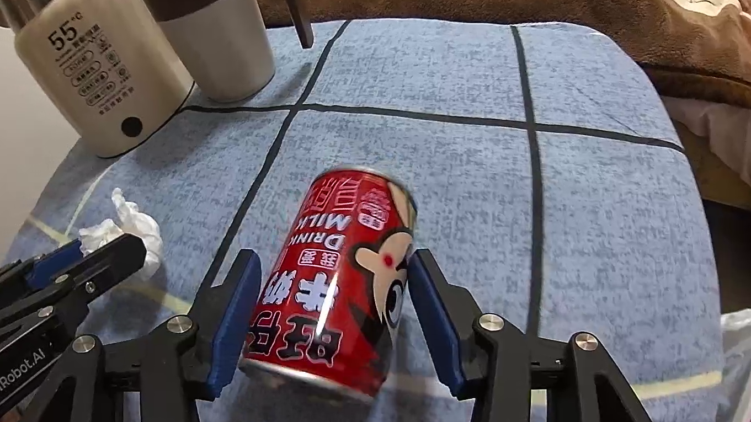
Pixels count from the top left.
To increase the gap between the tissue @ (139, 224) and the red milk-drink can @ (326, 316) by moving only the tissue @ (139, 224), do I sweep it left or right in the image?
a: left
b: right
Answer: a
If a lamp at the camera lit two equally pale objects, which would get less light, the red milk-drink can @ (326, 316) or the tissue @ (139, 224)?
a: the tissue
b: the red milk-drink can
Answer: a
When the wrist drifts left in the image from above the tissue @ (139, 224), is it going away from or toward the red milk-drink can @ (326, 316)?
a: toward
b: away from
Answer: b
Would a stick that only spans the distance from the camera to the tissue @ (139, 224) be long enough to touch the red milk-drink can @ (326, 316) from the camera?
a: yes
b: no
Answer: a
